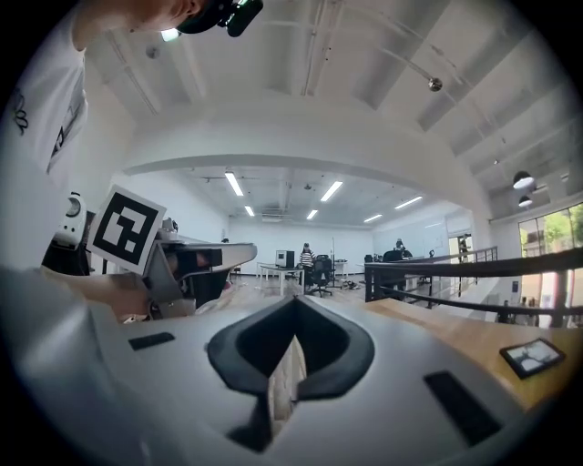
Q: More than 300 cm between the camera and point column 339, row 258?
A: Yes
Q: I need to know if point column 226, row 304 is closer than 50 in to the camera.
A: No
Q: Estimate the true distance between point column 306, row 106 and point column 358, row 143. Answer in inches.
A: ~35.5 in
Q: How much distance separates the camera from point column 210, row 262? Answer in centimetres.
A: 13.3 cm from the camera.
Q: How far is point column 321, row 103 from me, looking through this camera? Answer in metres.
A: The depth is 1.616 m.
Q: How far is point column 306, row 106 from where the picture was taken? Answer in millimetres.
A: Somewhere near 1565 mm.
